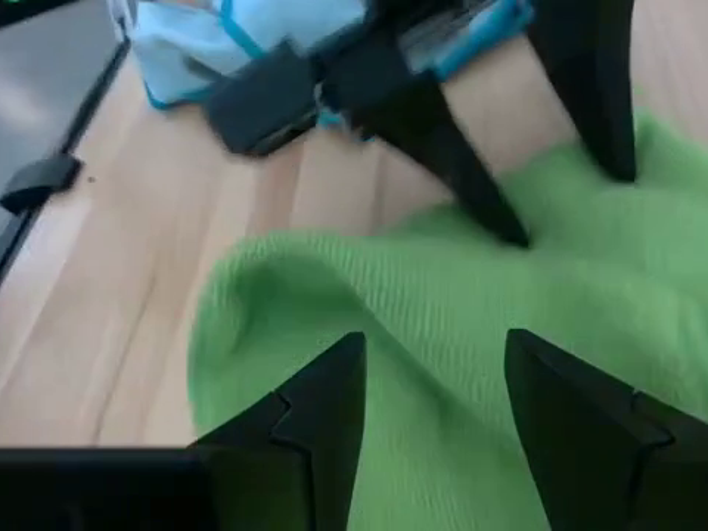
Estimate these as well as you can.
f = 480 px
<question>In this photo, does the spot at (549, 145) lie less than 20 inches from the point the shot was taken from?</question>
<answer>yes</answer>
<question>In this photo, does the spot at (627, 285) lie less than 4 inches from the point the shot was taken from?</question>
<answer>no</answer>
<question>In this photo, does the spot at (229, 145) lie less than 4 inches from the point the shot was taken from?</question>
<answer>no</answer>
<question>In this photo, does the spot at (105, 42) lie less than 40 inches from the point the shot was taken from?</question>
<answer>yes</answer>
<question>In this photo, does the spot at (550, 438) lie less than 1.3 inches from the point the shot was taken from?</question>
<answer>no</answer>
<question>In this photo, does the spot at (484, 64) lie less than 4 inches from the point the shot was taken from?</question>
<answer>no</answer>
